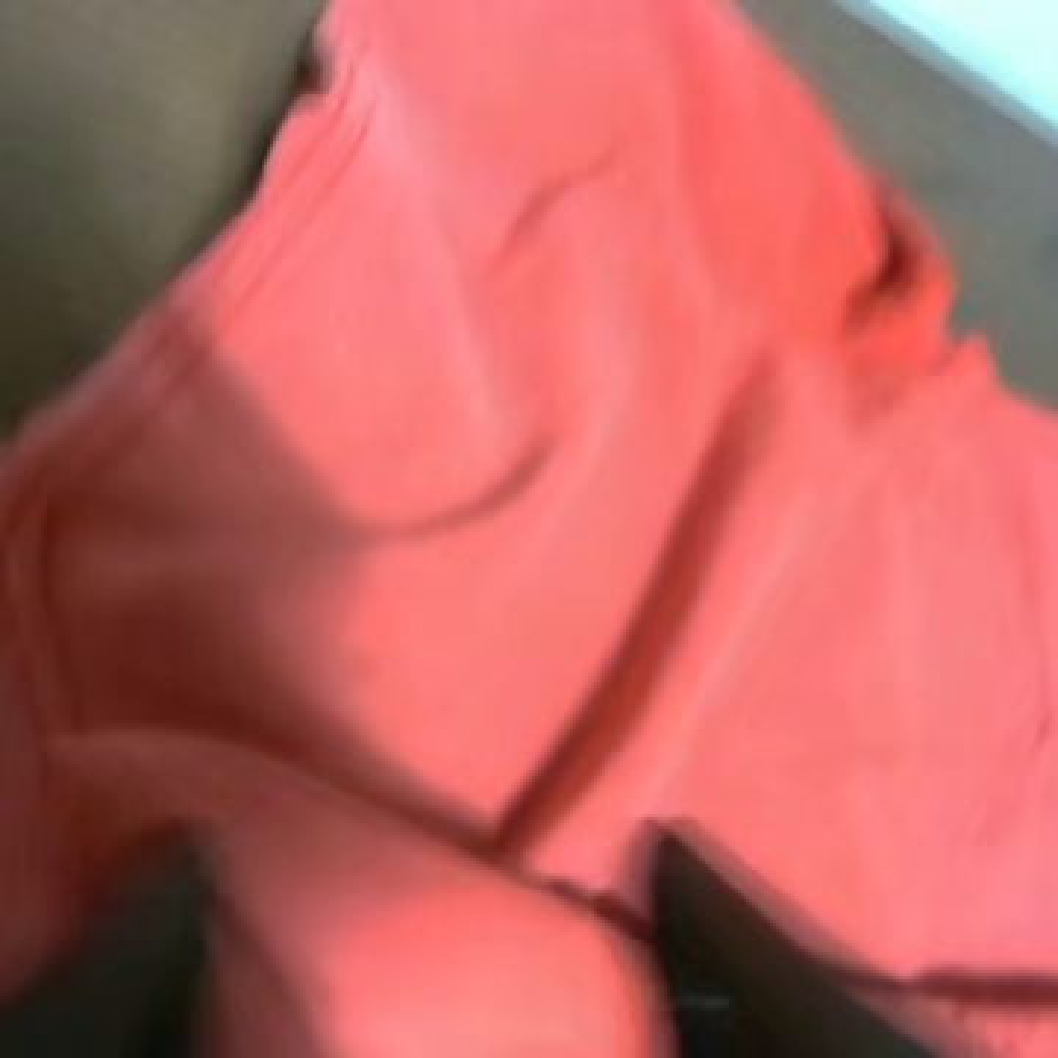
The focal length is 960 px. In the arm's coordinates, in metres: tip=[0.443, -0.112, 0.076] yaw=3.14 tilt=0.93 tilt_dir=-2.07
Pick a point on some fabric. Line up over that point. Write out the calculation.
Fabric: pixel (536, 530)
Spot straight below the gripper: (149, 858)
Gap right in the image ≈ 0.081 m
Gap up in the image ≈ 0.073 m
Image right, in the arm's axes = (cos(yaw), sin(yaw)) = (cos(3.14), sin(3.14)) = (-1.000, 0.002)
Image up, in the arm's axes = (-sin(yaw), cos(yaw)) = (-0.002, -1.000)
Move = gap right × image right + gap up × image up = 0.081 × (-1.000, 0.002) + 0.073 × (-0.002, -1.000) = (-0.081, -0.073) m
Goal = tip + move = (0.443, -0.112) + (-0.081, -0.073) = (0.362, -0.185) m
Length of the move = √((-0.081)² + (-0.073)²) = 0.109 m
Lined up to begin with (within 0.02 m)? 0.109 ≥ 0.02, so no
